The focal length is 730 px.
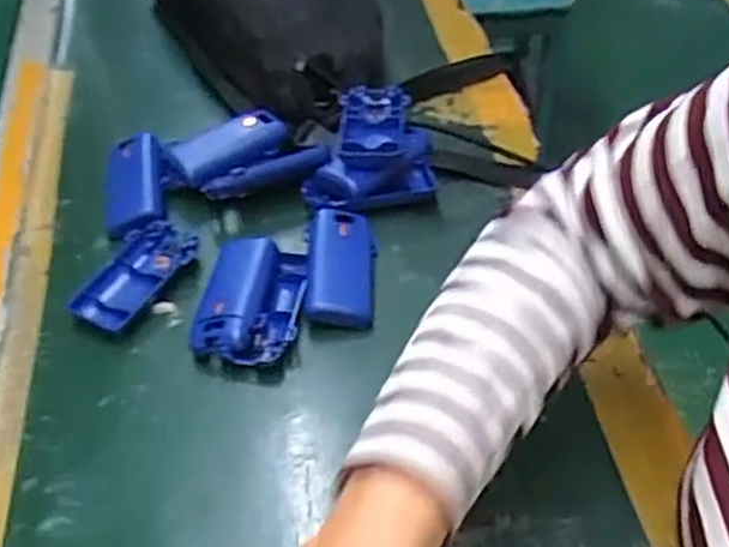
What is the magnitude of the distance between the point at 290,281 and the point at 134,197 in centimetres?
13.9

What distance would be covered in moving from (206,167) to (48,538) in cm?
29.0

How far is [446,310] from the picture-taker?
314mm

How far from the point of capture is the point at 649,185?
29.9 cm

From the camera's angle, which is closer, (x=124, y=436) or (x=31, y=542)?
(x=31, y=542)

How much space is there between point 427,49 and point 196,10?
0.961 feet

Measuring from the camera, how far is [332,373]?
446 millimetres

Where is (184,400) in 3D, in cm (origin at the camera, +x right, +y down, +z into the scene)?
(-11.1, 7.8, 44.1)

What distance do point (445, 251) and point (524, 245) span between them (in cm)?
20.4

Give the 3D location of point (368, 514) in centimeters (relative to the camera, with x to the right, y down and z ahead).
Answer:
(0.1, 8.2, 24.2)

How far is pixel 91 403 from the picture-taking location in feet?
1.429

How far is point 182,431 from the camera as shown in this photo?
1.394 feet

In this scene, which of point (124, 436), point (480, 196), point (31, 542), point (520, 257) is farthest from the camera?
point (480, 196)

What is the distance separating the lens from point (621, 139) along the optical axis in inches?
12.85

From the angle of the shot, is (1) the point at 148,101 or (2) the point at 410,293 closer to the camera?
(2) the point at 410,293

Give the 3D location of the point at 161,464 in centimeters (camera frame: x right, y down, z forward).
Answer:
(-11.7, 11.0, 40.8)

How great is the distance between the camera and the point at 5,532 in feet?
1.230

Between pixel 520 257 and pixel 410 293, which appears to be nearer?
pixel 520 257

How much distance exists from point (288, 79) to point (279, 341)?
0.242 m

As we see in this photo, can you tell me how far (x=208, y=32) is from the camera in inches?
26.71

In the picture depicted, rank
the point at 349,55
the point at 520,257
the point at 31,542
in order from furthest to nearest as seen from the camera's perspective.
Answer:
the point at 349,55 > the point at 31,542 > the point at 520,257

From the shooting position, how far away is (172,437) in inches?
16.61

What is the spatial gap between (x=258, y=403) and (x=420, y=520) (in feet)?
0.689
